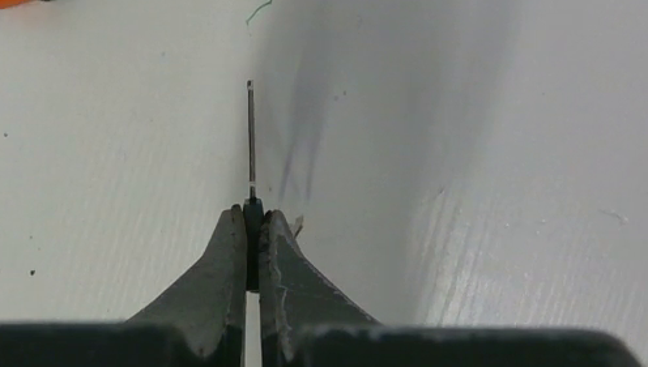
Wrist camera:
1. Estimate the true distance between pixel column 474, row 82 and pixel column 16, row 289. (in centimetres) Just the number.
22.0
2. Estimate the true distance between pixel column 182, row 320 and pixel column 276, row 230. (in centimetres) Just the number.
4.9
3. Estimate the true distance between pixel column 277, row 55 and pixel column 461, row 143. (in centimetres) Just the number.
8.3
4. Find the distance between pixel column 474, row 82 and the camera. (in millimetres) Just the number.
228
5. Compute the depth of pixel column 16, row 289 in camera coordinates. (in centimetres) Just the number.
24.7
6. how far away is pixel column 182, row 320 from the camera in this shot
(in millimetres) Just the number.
77
